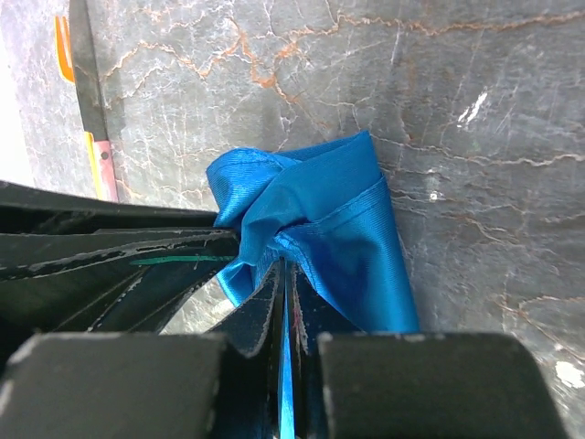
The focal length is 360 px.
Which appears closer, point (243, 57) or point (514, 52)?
point (514, 52)

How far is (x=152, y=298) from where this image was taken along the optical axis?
12.3 cm

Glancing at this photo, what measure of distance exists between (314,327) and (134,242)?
70 mm

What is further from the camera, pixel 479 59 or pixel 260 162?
pixel 260 162

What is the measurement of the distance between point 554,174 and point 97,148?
0.31 meters

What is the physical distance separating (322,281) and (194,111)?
0.13 metres

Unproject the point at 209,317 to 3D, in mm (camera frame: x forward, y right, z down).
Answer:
(254, -58, 69)

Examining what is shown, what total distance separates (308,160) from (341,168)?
1.3 centimetres

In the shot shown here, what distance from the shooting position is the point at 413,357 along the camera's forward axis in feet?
0.11

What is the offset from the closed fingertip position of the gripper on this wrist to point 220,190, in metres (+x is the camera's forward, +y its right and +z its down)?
(0.002, -0.028, -0.033)

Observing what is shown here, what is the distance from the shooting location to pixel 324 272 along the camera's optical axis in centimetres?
13.7

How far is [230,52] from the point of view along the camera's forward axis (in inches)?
6.68

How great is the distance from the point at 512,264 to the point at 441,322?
3.4 centimetres

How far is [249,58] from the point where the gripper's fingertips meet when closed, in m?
0.10

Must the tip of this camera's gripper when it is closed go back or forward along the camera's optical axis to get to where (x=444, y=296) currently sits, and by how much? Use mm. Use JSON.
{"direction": "back", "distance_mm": 22}

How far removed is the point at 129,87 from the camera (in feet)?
0.81

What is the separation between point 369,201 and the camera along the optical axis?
0.13 meters

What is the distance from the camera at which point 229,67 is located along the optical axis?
173mm

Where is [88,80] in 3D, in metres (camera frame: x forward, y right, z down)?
(0.279, -0.160, -0.111)

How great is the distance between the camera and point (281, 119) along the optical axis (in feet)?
0.52

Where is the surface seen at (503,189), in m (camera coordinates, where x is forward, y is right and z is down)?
(0.106, 0.063, -0.009)

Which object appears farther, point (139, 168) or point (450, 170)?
point (139, 168)

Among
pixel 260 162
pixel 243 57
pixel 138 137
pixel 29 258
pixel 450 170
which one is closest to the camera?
pixel 29 258

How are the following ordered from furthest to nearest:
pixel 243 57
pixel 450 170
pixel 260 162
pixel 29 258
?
1. pixel 243 57
2. pixel 260 162
3. pixel 450 170
4. pixel 29 258

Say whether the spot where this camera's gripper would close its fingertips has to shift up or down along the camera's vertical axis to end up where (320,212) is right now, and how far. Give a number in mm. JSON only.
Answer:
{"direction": "up", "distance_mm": 24}

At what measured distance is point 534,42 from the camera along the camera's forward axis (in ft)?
0.30

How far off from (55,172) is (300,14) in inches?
16.56
